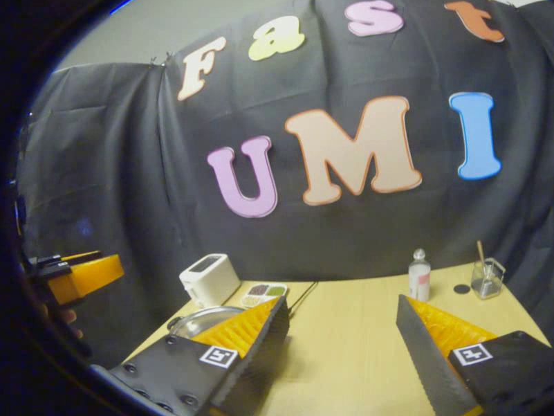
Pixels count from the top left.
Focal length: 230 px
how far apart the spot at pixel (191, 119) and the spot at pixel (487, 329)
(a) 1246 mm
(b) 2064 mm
a

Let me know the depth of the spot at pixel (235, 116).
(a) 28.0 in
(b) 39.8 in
a

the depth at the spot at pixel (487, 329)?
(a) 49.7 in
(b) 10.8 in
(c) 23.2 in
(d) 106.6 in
b

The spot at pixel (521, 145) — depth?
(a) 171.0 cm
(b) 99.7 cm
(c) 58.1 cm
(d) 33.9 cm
d

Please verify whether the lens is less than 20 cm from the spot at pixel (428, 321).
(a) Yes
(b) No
a

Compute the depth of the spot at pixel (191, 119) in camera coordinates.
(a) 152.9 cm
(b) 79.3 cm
b

